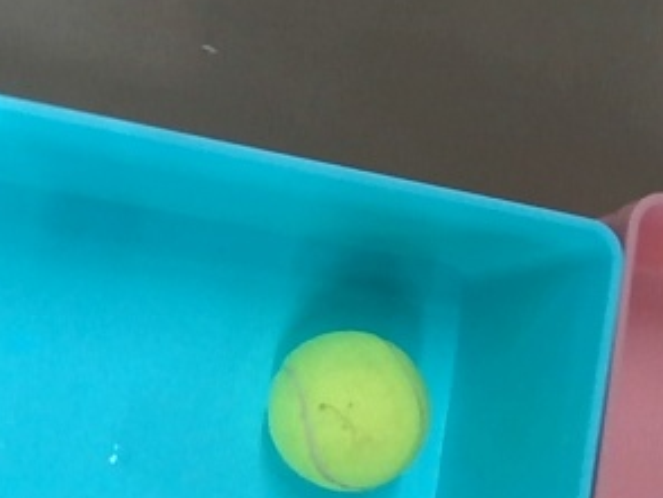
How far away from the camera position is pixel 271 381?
0.391 m

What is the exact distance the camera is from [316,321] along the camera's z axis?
0.400m

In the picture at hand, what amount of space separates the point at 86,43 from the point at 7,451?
0.594 ft

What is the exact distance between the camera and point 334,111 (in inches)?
16.25

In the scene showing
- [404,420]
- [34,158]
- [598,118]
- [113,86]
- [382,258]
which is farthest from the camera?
[598,118]

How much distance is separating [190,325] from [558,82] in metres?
0.219

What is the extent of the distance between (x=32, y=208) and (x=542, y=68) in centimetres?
25.5

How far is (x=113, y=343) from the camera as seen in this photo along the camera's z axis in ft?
1.212

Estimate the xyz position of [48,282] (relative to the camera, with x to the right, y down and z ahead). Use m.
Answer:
(-0.121, 0.014, 0.363)

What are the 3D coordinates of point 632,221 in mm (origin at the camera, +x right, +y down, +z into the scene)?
(109, -10, 341)

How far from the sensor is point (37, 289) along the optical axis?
0.361 meters

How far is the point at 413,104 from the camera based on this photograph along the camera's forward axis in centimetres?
42.6

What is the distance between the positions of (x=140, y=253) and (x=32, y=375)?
0.070 meters

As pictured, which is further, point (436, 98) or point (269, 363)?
point (436, 98)

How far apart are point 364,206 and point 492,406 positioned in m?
0.113

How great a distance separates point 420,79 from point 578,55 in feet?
0.281

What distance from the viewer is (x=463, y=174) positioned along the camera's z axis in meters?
0.431

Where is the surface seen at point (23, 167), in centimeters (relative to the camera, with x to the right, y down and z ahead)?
(-12.2, -3.2, 33.5)

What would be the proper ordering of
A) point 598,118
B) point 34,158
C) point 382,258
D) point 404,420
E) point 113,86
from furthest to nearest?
point 598,118 → point 382,258 → point 113,86 → point 404,420 → point 34,158

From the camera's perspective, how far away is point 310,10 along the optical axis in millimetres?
414

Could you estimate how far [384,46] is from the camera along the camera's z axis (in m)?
0.424

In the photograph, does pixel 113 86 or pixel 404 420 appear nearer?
pixel 404 420
